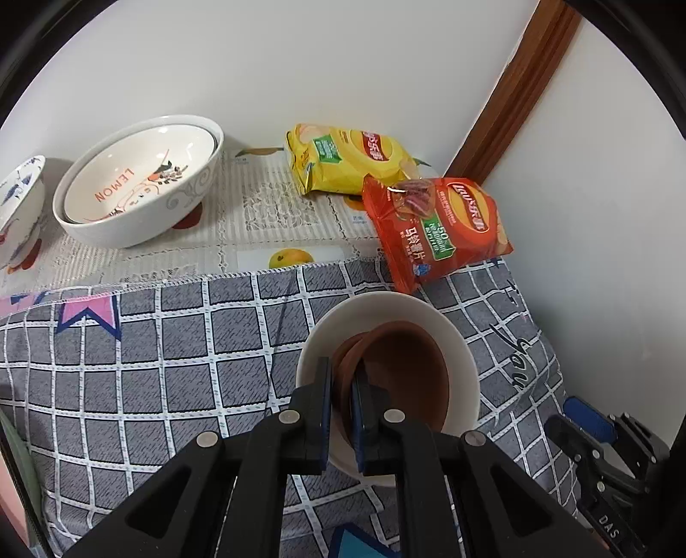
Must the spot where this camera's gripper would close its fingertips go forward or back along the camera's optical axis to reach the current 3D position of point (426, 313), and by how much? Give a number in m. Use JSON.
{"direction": "forward", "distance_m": 0.048}

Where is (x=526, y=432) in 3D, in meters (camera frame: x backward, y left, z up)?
(-0.202, -0.200, -0.143)

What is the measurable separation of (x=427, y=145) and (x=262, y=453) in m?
0.509

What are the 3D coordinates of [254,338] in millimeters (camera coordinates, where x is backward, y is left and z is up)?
(-190, 63, -29)

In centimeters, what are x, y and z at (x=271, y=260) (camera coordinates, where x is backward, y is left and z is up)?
(-22.0, 5.8, 3.3)

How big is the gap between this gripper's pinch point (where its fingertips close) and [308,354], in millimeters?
19

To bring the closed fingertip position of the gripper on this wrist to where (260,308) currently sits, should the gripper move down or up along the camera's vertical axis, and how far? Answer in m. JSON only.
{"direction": "up", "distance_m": 0.027}

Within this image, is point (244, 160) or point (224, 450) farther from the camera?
point (244, 160)

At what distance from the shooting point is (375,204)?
0.795ft

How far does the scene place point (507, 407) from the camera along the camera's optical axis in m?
0.193

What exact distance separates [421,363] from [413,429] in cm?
6.5

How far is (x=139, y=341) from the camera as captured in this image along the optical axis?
0.529 ft

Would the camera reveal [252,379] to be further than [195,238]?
No

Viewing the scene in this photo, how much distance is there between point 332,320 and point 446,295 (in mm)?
162

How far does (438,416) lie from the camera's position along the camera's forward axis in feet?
0.396

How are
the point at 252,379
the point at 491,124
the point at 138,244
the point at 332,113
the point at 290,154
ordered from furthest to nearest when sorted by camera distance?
the point at 491,124
the point at 332,113
the point at 290,154
the point at 138,244
the point at 252,379

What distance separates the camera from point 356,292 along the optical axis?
23.2 centimetres

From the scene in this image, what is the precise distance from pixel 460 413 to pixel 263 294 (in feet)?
0.564

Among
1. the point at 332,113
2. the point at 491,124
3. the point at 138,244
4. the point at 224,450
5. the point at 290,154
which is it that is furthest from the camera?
the point at 491,124

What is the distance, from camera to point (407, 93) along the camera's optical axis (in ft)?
0.998

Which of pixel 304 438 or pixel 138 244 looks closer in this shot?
pixel 304 438

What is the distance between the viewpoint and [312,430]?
7.4 centimetres

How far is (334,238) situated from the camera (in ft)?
0.859

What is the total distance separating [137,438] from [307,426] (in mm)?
157

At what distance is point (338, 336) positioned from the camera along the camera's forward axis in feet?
0.526

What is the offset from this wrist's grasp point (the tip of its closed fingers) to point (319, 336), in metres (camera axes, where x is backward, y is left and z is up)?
(-0.018, 0.011, 0.013)

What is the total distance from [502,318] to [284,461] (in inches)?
11.34
